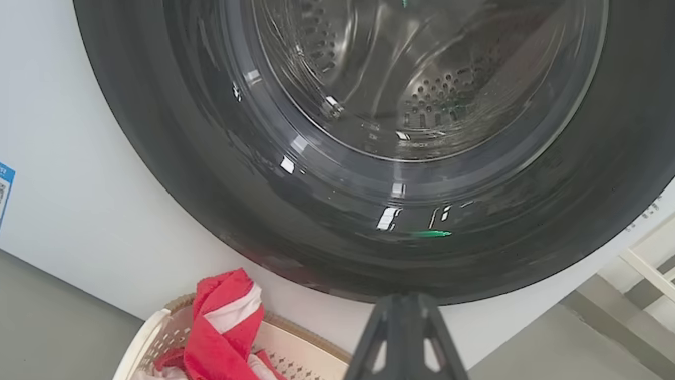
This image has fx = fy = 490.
In terms of distance from the camera, does the spot at (519,251) exceed the spot at (600,314)?
Answer: no
In terms of distance from the camera, does the spot at (670,277) exceed the spot at (197,80)?
Answer: yes
In terms of distance from the camera, does the spot at (288,365) exceed the spot at (570,14)?
Answer: yes
Guess how far the spot at (520,32) is from the lens. Measure in cm. Round it.
Answer: 41cm
I need the actual distance from the spot at (520,32) to the spot at (570,14), not the on-screen one. Measure in cm. Round it.
Answer: 4cm
